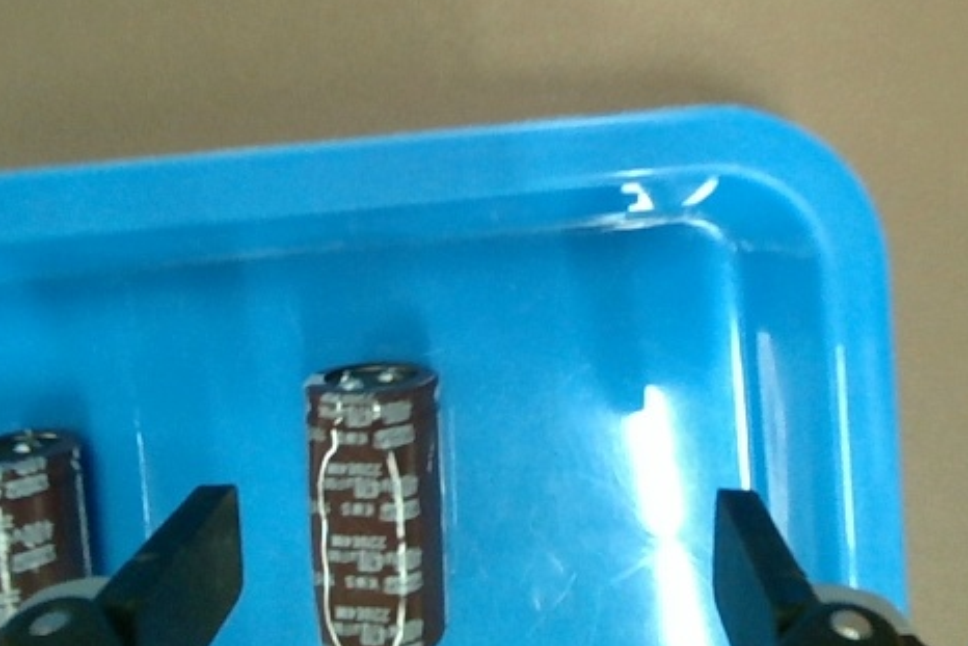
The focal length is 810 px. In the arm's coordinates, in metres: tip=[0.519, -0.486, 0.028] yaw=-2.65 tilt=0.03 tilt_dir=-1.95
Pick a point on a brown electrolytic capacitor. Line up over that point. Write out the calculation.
Brown electrolytic capacitor: at (377, 509)
Where the gripper would land: (482, 472)
Offset right in the image ≈ -0.020 m
Offset up in the image ≈ 0.006 m (as if seen from straight overhead; perspective puts the point's pixel below the landing spot)
Image right, in the arm's axes = (cos(yaw), sin(yaw)) = (cos(-2.65), sin(-2.65)) = (-0.882, -0.472)
Image up, in the arm's axes = (-sin(yaw), cos(yaw)) = (0.472, -0.882)
Move = offset right × image right + offset up × image up = -0.020 × (-0.882, -0.472) + 0.006 × (0.472, -0.882) = (0.020, 0.004) m
Target = tip + move = (0.519, -0.486) + (0.020, 0.004) = (0.539, -0.482) m
Length of the move = √(0.020² + 0.004²) = 0.02040 m
Lined up to begin with (within 0.02 m)? 0.02040 ≥ 0.02, so no
